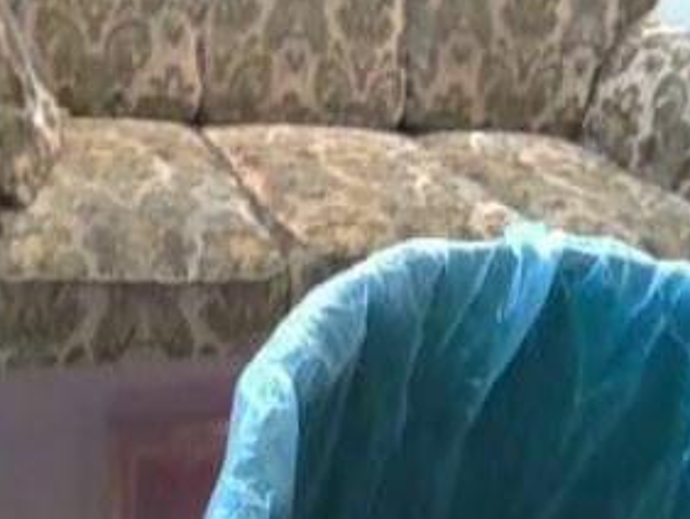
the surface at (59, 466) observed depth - 2.3 feet
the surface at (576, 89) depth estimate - 7.3 feet
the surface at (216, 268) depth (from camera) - 4.2 feet
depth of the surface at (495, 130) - 6.9 feet
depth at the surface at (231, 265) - 4.3 feet
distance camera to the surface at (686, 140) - 6.7 feet
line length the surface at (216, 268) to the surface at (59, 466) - 2.0 feet
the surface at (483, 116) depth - 6.9 feet
